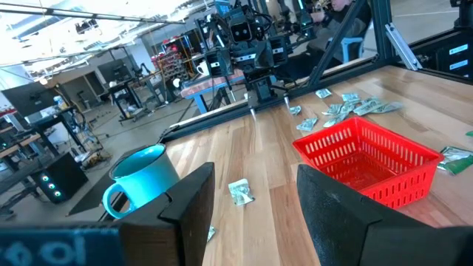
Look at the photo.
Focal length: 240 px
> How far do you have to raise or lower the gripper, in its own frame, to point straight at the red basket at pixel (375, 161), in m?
down: 0.10
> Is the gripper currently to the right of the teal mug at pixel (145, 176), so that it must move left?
yes
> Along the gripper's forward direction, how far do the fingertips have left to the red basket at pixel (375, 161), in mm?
214
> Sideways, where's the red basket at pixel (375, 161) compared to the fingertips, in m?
right: 0.19
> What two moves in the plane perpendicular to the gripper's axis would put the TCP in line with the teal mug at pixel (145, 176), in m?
left: 0.17, down: 0.15
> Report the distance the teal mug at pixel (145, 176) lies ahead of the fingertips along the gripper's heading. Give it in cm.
27
